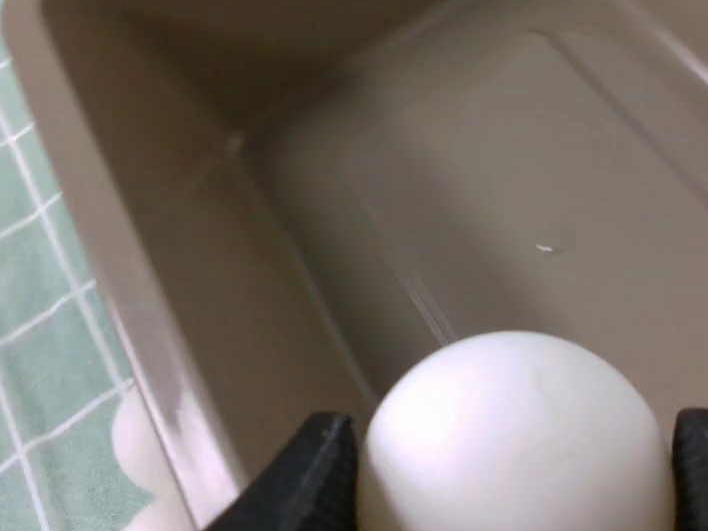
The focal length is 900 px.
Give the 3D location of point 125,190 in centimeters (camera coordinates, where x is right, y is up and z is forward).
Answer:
(-6.2, 2.1, 26.0)

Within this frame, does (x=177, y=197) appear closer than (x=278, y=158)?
Yes

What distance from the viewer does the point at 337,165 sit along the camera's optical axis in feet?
1.162

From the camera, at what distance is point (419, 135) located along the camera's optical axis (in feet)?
1.141

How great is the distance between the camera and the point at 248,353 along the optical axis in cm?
24.8

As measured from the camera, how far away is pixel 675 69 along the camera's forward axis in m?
0.324

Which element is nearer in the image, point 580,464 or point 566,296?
point 580,464

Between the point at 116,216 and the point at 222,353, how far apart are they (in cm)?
4.8

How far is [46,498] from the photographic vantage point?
0.326 m

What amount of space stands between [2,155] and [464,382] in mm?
360

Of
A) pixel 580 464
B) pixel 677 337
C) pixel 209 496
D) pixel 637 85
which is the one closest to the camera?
pixel 580 464

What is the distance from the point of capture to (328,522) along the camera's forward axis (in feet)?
0.334

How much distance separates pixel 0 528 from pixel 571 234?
21.6 cm

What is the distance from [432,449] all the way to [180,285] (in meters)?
0.151

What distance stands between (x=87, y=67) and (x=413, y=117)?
0.383 feet

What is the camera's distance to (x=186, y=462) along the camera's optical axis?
201mm

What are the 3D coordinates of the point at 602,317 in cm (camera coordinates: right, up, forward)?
(7.9, -1.7, 28.4)

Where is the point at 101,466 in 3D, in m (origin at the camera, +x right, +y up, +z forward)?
(-0.084, -0.068, 0.324)

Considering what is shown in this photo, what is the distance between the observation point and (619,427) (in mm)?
104

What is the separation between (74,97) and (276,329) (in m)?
0.091

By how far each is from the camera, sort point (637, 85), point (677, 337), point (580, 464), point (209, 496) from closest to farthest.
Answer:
1. point (580, 464)
2. point (209, 496)
3. point (677, 337)
4. point (637, 85)

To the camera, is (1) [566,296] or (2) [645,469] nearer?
(2) [645,469]

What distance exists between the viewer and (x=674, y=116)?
1.028ft
